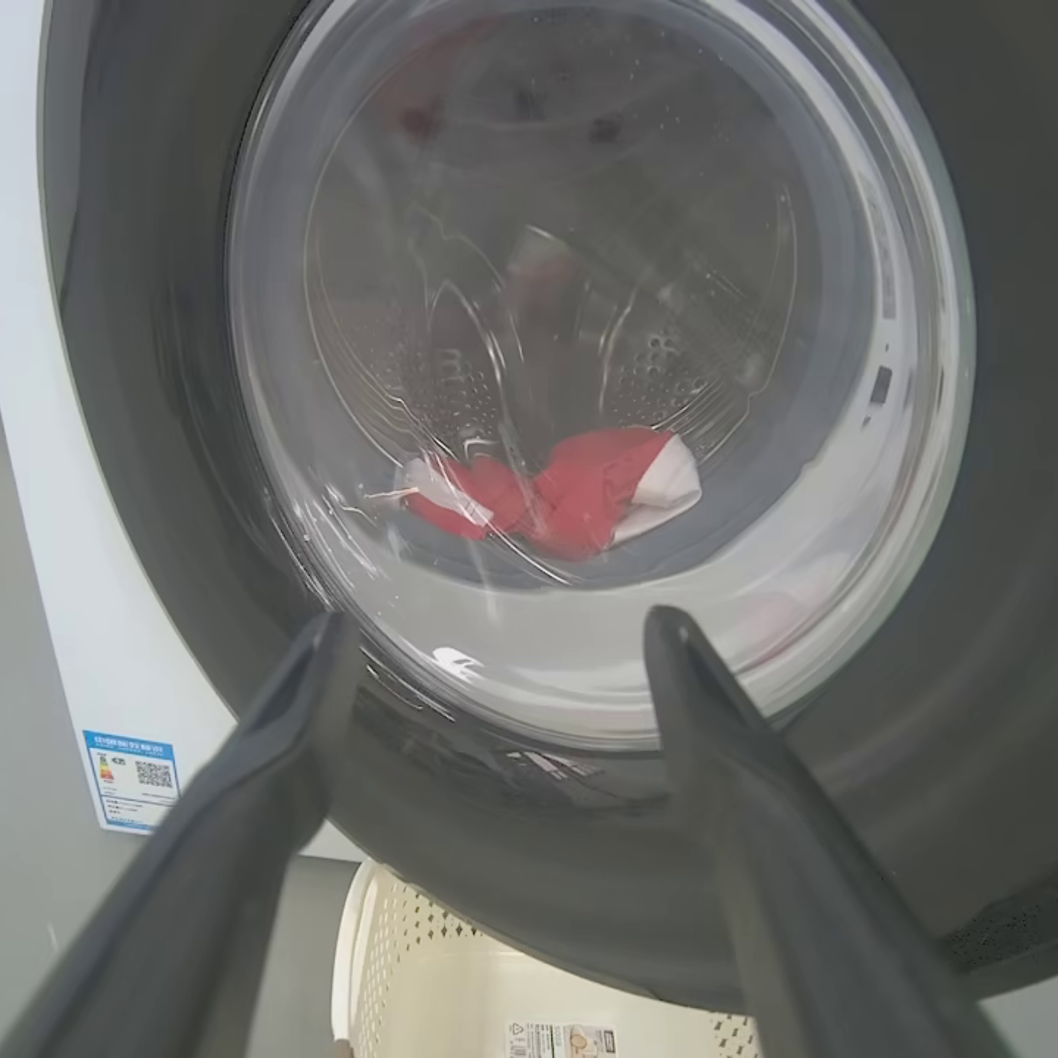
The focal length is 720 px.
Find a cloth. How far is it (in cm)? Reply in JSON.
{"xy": [613, 487], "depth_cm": 46.2}
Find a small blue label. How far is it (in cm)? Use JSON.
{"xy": [130, 761], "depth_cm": 54.8}
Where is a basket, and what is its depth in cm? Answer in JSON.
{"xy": [437, 994], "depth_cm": 54.4}
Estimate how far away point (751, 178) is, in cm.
35.0
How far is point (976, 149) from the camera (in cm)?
27.7
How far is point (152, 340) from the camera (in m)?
0.35
